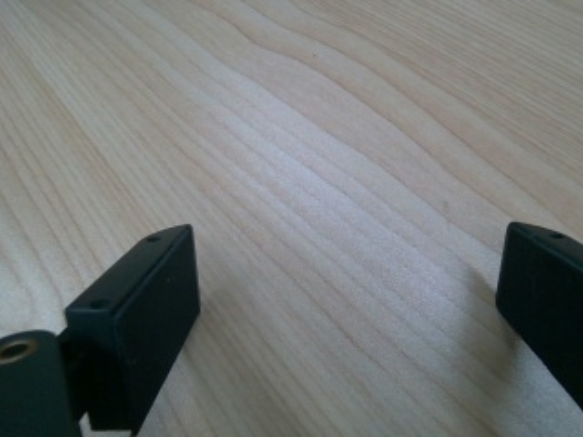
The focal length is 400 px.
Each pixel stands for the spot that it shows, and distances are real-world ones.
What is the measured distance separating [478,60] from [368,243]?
8.9cm

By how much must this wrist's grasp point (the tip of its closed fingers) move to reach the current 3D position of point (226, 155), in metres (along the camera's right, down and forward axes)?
(-0.035, -0.026, 0.015)

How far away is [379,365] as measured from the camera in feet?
0.31

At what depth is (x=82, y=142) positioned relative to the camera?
0.13m

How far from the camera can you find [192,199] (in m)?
0.12

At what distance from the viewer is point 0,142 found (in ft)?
0.44

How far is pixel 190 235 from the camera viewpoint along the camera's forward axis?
0.08m

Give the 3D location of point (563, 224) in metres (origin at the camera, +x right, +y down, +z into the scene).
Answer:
(0.078, 0.002, 0.109)

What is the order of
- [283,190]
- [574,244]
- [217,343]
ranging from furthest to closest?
[283,190] > [217,343] > [574,244]

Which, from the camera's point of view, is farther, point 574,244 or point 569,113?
point 569,113

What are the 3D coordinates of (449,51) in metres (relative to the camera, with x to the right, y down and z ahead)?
(0.060, -0.063, 0.147)

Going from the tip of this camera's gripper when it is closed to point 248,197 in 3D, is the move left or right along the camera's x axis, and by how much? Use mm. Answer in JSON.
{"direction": "left", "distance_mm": 27}

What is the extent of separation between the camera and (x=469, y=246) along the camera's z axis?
10.7 centimetres

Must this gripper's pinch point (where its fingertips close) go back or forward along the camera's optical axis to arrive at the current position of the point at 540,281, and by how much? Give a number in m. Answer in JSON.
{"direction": "back", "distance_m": 0.038}

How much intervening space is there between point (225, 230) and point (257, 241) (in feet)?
0.03

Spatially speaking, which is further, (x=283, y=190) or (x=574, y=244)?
(x=283, y=190)

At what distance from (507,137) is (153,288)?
0.12m

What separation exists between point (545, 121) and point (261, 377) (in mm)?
121

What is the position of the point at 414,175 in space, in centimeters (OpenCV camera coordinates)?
(3.8, -1.3, 12.0)

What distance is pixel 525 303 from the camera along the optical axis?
3.08 inches

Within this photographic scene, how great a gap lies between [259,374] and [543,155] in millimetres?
108

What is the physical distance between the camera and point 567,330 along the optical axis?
2.63 inches

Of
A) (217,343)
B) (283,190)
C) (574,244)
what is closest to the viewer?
(574,244)

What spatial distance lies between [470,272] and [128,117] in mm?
119

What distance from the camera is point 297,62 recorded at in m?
0.15

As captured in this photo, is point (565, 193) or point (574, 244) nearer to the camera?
point (574, 244)

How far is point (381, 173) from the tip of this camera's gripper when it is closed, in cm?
2.5
